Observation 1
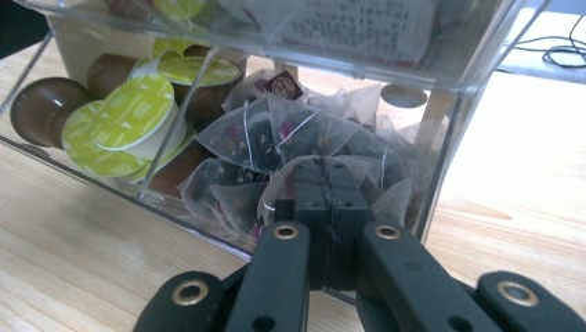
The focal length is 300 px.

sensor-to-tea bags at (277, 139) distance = 0.179 metres.
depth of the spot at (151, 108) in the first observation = 0.167 metres.
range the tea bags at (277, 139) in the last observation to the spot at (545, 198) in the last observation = 0.212 metres.
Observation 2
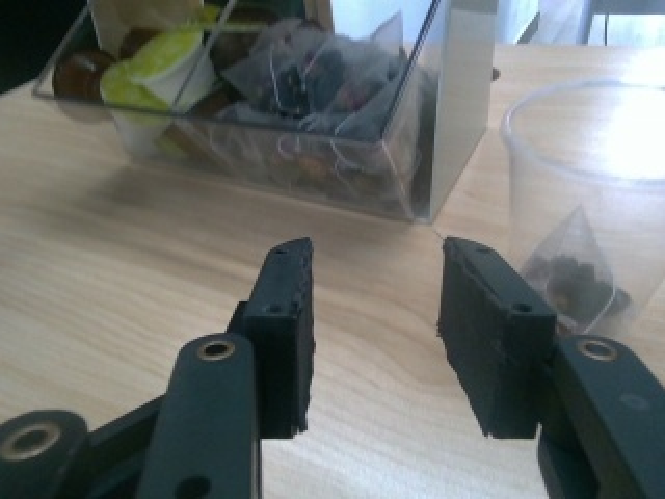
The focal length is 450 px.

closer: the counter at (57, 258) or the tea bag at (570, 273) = The tea bag.
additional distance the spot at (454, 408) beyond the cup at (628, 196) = 0.055 metres.
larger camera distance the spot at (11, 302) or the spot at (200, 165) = The spot at (200, 165).
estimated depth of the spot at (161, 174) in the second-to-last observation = 0.173 metres.
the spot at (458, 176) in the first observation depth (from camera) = 0.247 metres.
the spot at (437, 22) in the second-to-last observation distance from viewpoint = 0.090 metres.
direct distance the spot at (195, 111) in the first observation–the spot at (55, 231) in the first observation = 0.155 metres.
